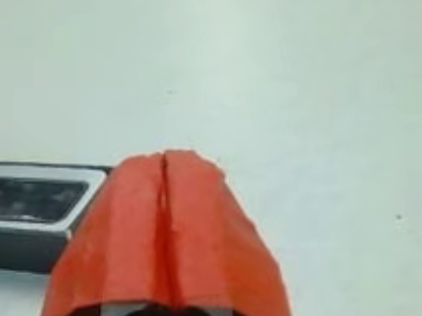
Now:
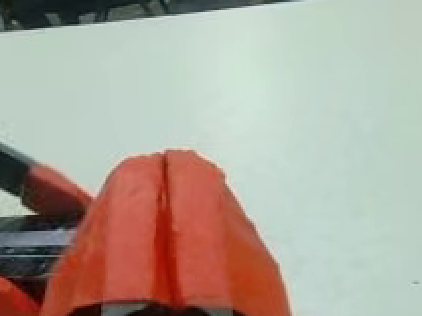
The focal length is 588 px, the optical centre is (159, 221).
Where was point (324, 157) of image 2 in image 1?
[305, 90]
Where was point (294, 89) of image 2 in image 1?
[275, 22]
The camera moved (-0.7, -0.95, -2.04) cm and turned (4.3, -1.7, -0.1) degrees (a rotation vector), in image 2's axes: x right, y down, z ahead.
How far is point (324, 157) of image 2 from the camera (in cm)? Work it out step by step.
Same point in image 1: (305, 90)
Lens distortion: small
With the camera's turn undone = (305, 90) rotated by (-4.3, 1.7, 0.1) degrees = (322, 135)
Parallax in y = 135 − 157 = -22 px
Pixels from centre = 135 − 221 = -86 px
Depth = (focal length × move down − pixels from centre × move ahead) ÷ parallax = (588 × (-0.95) − (-86) × (-2.04)) ÷ (-22) = (-558.6 − 175.44) ÷ (-22) = -734.04 ÷ (-22) = 33.4 cm
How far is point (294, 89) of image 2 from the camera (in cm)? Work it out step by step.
Same point in image 1: (275, 22)
Lens distortion: small
With the camera's turn undone = (275, 22) rotated by (-4.3, 1.7, 0.1) degrees = (291, 69)
Parallax in y = 69 − 89 = -20 px
Pixels from centre = 69 − 221 = -152 px
Depth = (focal length × move down − pixels from centre × move ahead) ÷ parallax = (588 × (-0.95) − (-152) × (-2.04)) ÷ (-20) = (-558.6 − 310.08) ÷ (-20) = -868.68 ÷ (-20) = 43.4 cm
